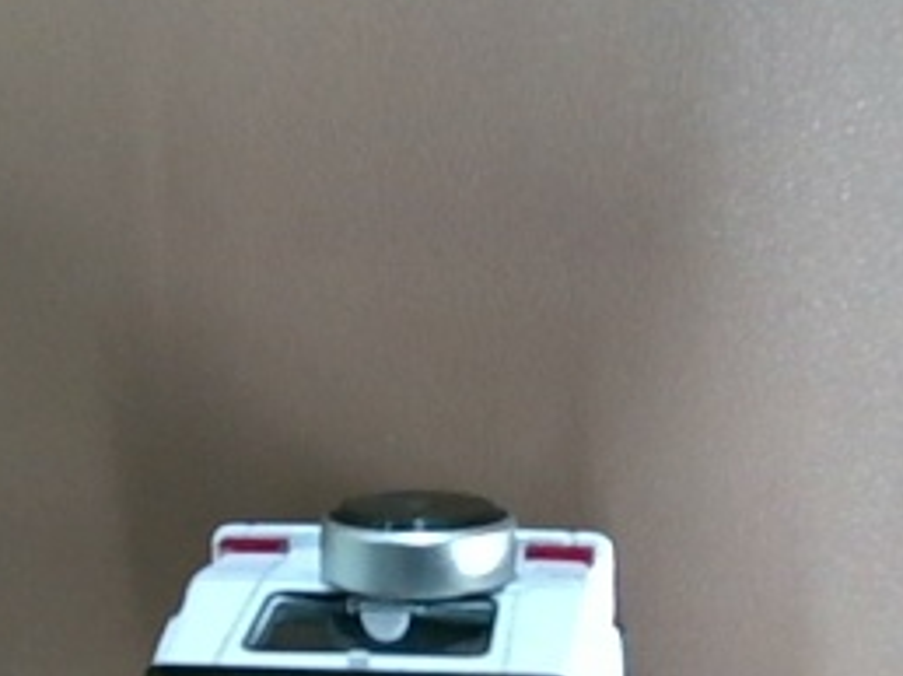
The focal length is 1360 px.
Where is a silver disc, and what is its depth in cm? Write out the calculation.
Location: (421, 544)
Endpoints: (320, 546), (519, 546)
Size in the image = 519 − 320 = 199 px
Real size ≈ 2.1 cm
Depth = focal length × real size / size in the image = 1360 × 2.1 / 199 = 14.4 cm
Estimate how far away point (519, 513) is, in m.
0.176
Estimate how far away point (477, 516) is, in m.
0.149
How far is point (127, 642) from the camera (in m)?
0.185
